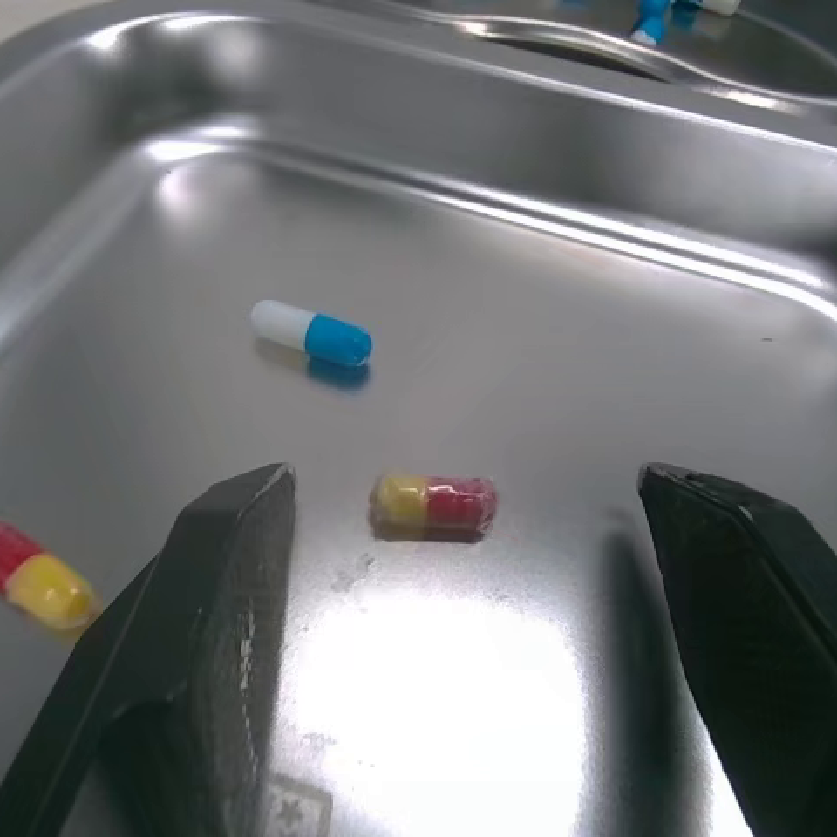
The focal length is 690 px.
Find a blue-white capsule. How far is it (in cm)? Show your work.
Location: (326, 339)
Edge pixels: (251, 313), (370, 353)
Size in pixels = √((370 - 251)² + (353 - 313)²) = 126 px
Actual size ≈ 2.3 cm
Depth = focal length × actual size / size in pixels = 690 × 2.3 / 126 = 12.6 cm
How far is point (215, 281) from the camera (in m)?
0.130
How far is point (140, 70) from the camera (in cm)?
14.3
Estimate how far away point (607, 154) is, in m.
0.145
